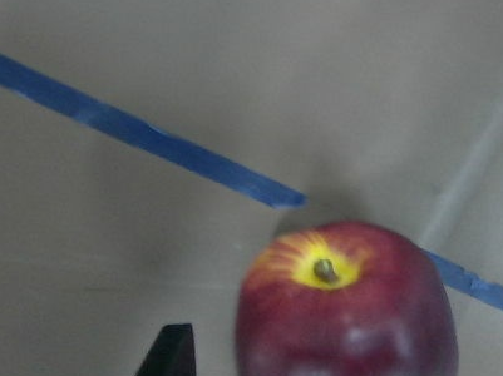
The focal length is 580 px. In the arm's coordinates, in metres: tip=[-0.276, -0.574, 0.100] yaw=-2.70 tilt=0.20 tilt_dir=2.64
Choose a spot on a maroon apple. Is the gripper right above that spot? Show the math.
Maroon apple: pixel (354, 320)
Where the gripper would land: (325, 200)
Error right in the image ≈ 0.002 m
Error up in the image ≈ -0.020 m
Image right, in the arm's axes = (cos(yaw), sin(yaw)) = (cos(-2.70), sin(-2.70)) = (-0.904, -0.427)
Image up, in the arm's axes = (-sin(yaw), cos(yaw)) = (0.427, -0.904)
Move = error right × image right + error up × image up = 0.002 × (-0.904, -0.427) + (-0.020) × (0.427, -0.904) = (-0.010, 0.017) m
Goal = tip + move = (-0.276, -0.574) + (-0.010, 0.017) = (-0.286, -0.557) m
Length of the move = √((-0.010)² + 0.017²) = 0.01972 m
Lined up (within 0.02 m)? 0.01972 < 0.02, so yes
